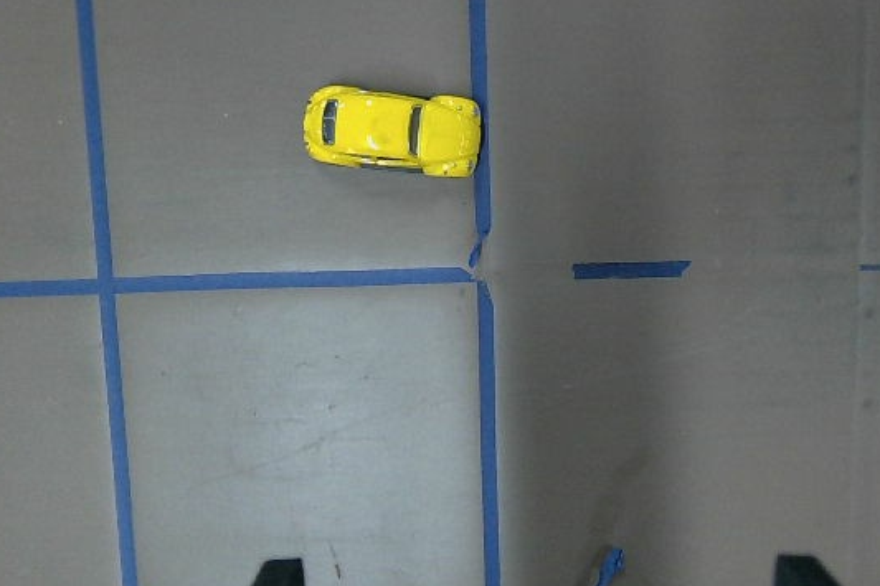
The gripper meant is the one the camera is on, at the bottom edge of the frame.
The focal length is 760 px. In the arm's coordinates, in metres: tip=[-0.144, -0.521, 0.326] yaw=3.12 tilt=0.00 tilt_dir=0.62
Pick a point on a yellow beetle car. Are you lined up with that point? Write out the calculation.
Yellow beetle car: pixel (357, 127)
Where the gripper would land: (506, 321)
Offset right in the picture: about -0.087 m
Offset up in the picture: about 0.119 m
Picture right, in the arm's axes = (cos(yaw), sin(yaw)) = (cos(3.12), sin(3.12)) = (-1.000, 0.022)
Picture up, in the arm's axes = (-sin(yaw), cos(yaw)) = (-0.022, -1.000)
Move = offset right * picture right + offset up * picture up = -0.087 * (-1.000, 0.022) + 0.119 * (-0.022, -1.000) = (0.084, -0.121) m
Goal = tip + move = (-0.144, -0.521) + (0.084, -0.121) = (-0.060, -0.642) m
Distance to move = sqrt(0.084^2 + (-0.121)^2) = 0.147 m
Lined up (within 0.02 m)? 0.147 >= 0.02, so no
